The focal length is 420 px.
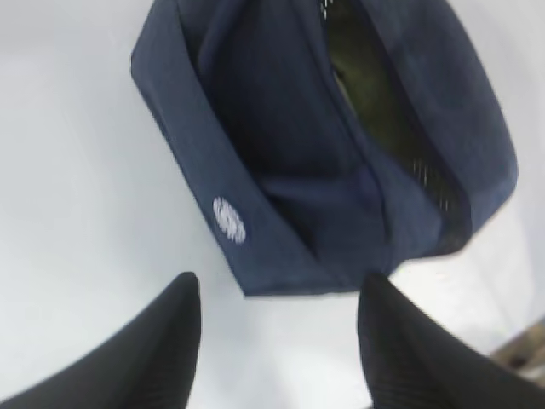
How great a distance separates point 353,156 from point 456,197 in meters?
0.084

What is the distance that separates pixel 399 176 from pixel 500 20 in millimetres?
433

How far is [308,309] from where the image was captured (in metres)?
0.368

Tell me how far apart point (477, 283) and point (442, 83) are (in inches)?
12.46

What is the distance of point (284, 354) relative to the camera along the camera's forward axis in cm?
35.3

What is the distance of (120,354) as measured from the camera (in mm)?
77

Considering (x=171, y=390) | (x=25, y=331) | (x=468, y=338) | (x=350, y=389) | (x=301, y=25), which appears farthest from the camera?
(x=468, y=338)

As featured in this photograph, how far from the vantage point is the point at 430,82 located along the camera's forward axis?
23.8cm

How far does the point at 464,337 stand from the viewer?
18.22 inches

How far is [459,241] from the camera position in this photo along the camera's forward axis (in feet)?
0.780

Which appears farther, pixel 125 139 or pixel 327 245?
pixel 125 139

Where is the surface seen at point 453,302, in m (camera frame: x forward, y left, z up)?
(0.457, -0.195, -0.121)

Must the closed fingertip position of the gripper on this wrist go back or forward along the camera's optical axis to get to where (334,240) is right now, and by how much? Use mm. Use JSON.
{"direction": "forward", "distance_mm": 99}

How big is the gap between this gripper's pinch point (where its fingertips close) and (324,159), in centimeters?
9.2

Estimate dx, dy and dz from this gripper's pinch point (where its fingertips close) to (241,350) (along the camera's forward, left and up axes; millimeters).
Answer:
(218, 28, -93)

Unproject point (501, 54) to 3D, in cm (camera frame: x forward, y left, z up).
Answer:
(50.6, -27.4, 16.3)

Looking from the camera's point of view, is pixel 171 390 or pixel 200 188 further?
pixel 200 188

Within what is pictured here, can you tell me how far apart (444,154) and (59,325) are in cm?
27.3

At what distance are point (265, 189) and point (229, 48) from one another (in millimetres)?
77

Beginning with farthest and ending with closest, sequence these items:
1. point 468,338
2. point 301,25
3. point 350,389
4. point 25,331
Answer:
point 468,338 → point 350,389 → point 25,331 → point 301,25

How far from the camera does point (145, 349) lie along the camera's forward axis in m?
0.078

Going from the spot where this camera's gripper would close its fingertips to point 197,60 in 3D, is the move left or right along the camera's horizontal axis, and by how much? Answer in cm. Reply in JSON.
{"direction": "left", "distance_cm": 4.5}

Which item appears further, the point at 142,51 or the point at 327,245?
the point at 142,51

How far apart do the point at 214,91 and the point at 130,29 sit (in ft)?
0.454

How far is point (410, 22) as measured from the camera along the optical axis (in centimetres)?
23.8

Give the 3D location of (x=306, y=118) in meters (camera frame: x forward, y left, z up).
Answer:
(0.195, -0.015, 0.034)

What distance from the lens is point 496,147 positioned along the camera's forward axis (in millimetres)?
234
